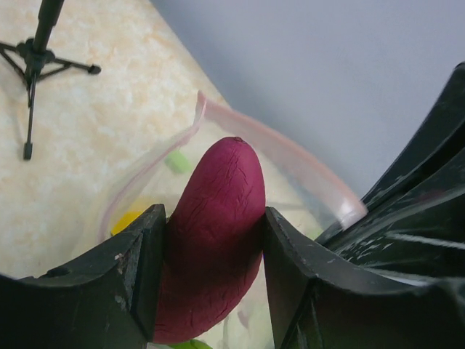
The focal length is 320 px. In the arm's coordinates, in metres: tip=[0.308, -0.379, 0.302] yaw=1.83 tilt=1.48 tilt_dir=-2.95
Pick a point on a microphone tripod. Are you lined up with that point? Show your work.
Microphone tripod: at (33, 51)
Spot straight below the gripper: (212, 215)
Gap right in the image ≈ -0.123 m
Gap up in the image ≈ 0.262 m
Image right, in the arm's axes = (cos(yaw), sin(yaw)) = (cos(1.83), sin(1.83)) = (-0.256, 0.967)
Image up, in the arm's axes = (-sin(yaw), cos(yaw)) = (-0.967, -0.256)
Move = gap right × image right + gap up × image up = -0.123 × (-0.256, 0.967) + 0.262 × (-0.967, -0.256) = (-0.222, -0.186) m
New position = tip + move = (0.308, -0.379) + (-0.222, -0.186) = (0.086, -0.565) m
Distance to move = √((-0.222)² + (-0.186)²) = 0.290 m
Lined up (within 0.02 m)? 0.290 ≥ 0.02, so no
